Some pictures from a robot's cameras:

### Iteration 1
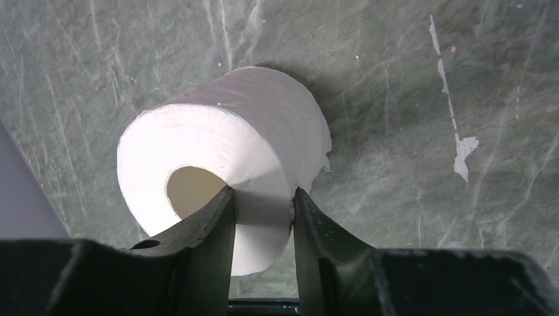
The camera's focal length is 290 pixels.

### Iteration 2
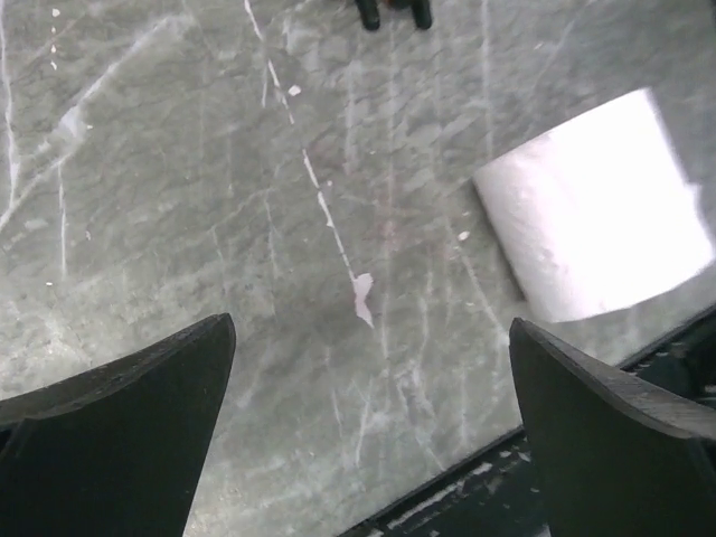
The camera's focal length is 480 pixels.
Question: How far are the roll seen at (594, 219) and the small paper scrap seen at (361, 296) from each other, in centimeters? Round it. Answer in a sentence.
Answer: The roll seen at (594, 219) and the small paper scrap seen at (361, 296) are 14 cm apart.

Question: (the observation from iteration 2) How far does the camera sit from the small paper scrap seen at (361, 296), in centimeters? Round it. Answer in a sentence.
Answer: The small paper scrap seen at (361, 296) appears at a camera distance of 30 cm.

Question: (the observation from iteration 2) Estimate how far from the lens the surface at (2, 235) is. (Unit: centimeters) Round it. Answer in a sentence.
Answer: The camera sees the surface at (2, 235) at a depth of 24 cm.

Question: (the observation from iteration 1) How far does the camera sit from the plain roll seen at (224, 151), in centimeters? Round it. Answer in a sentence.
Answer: The camera is separated from the plain roll seen at (224, 151) by 13 cm.

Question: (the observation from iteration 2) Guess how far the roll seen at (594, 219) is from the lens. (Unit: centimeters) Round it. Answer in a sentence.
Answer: The distance from the camera to the roll seen at (594, 219) is 24 cm.

